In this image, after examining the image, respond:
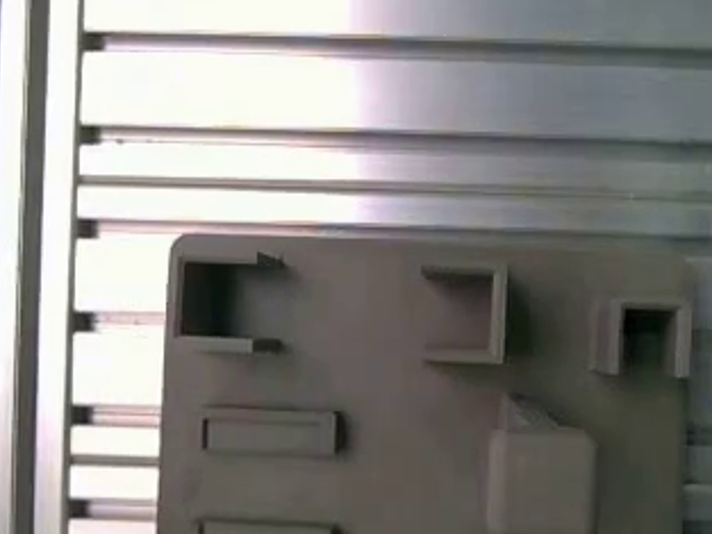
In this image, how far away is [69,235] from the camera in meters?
0.404

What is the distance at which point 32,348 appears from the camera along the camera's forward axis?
0.404m

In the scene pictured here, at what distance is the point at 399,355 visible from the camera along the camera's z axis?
0.373 metres

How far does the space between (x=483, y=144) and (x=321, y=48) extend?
0.080m

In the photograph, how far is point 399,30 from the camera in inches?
15.36

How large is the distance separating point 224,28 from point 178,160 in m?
0.059

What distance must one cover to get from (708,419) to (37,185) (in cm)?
30.3

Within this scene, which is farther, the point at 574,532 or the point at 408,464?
the point at 408,464

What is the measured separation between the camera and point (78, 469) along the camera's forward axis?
39.7 centimetres

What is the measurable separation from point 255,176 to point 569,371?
0.156m

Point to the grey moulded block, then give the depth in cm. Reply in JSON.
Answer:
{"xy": [408, 460], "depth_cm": 37.0}

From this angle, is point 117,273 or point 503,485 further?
point 117,273

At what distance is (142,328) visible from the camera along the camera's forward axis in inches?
15.66

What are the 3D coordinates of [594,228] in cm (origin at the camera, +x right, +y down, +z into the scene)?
(10.0, -1.6, 37.3)

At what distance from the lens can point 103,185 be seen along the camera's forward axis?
0.404 m

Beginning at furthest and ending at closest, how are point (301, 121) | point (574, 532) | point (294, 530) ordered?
1. point (301, 121)
2. point (294, 530)
3. point (574, 532)

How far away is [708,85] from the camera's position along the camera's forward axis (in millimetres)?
370

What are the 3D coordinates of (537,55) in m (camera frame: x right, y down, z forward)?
(0.077, -0.089, 0.382)
